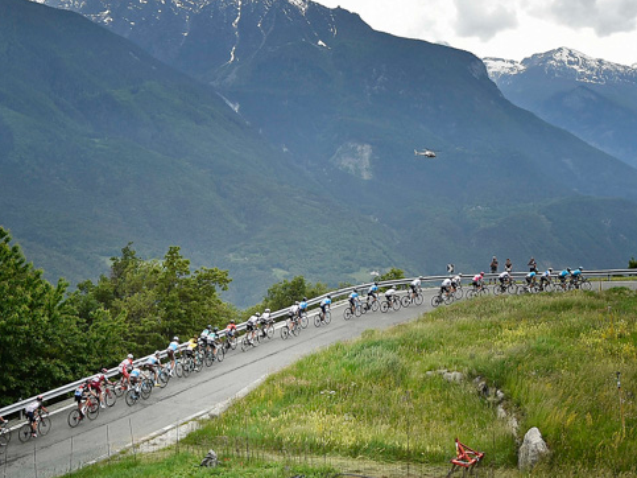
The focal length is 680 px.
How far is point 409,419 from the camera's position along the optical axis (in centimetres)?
2101

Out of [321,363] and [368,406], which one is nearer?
[368,406]

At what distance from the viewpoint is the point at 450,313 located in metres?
39.2

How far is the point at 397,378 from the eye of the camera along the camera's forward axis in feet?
84.3

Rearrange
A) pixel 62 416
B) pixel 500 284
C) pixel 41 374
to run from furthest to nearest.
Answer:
1. pixel 500 284
2. pixel 41 374
3. pixel 62 416

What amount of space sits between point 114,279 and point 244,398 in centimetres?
4321

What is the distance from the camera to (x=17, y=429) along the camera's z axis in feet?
84.0

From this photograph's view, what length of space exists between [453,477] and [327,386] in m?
9.99

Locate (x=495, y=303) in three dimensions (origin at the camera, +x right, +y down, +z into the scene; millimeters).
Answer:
(10289, 3742, 40648)

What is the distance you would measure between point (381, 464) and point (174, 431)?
9339 millimetres

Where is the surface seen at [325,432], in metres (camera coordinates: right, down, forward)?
(0.17, 5.67, 20.12)

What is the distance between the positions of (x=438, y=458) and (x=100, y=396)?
16.0 m

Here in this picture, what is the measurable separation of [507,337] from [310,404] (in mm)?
10363

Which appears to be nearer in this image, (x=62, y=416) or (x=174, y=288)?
(x=62, y=416)

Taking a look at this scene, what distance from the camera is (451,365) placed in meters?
25.8

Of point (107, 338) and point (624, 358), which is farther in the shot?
point (107, 338)

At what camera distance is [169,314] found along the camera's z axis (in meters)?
50.4

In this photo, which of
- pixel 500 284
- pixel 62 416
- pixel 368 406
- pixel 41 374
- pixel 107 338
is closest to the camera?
pixel 368 406

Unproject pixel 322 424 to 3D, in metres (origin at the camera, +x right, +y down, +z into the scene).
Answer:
(0.10, 5.66, 20.96)

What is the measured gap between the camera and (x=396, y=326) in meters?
36.7

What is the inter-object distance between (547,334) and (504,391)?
7316mm

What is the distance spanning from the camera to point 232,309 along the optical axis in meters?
72.1

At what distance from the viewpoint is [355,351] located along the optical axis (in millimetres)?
30696
